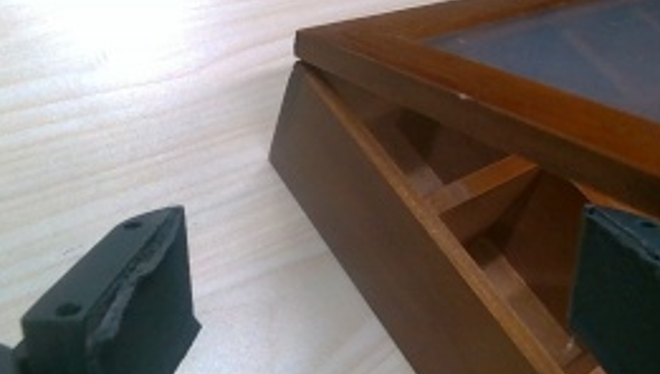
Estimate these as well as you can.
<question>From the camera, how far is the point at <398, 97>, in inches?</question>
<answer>6.5 in.</answer>
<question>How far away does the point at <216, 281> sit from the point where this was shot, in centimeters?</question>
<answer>It's about 18.6 cm away.</answer>
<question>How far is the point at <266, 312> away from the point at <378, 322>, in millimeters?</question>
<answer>About 40 mm, straight-line.</answer>
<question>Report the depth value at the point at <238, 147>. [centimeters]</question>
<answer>I'd estimate 22.3 cm.</answer>
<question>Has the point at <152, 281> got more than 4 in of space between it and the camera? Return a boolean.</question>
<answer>False</answer>
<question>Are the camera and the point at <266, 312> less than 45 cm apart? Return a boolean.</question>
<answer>True</answer>
